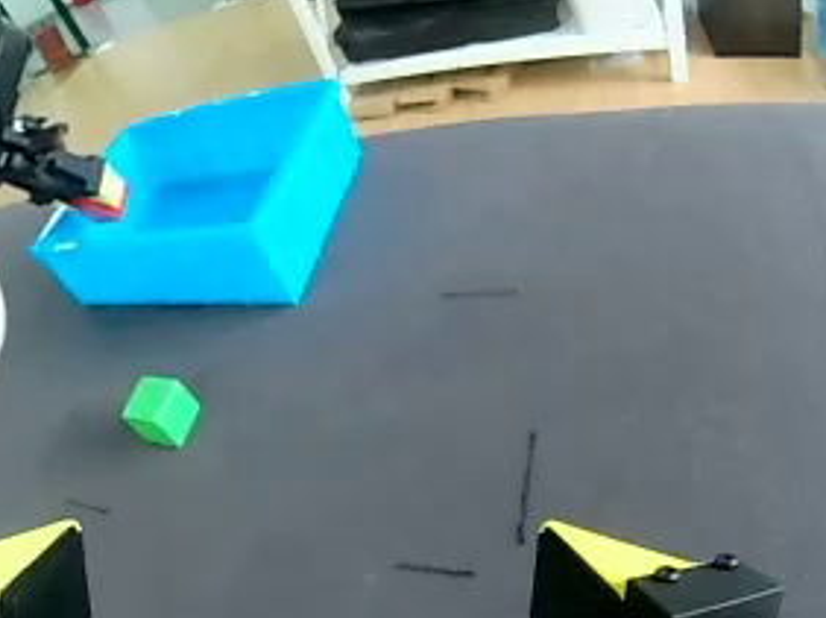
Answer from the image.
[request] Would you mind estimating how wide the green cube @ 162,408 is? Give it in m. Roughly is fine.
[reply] approx. 0.05 meters
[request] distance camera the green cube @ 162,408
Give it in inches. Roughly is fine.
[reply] approx. 14 inches
